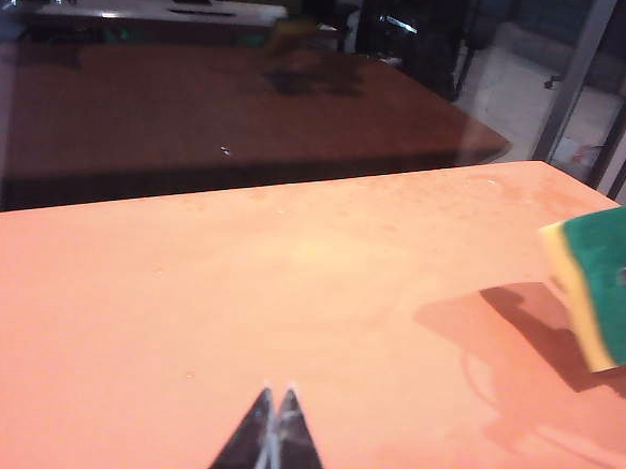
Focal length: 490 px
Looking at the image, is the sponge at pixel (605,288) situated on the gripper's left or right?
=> The sponge at pixel (605,288)? right.
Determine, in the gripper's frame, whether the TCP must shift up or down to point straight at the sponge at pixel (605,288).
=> It's down in the gripper's frame.
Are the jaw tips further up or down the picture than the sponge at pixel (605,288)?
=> In the picture, the jaw tips appear further down.
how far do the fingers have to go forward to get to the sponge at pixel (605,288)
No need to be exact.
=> It's 7 in.
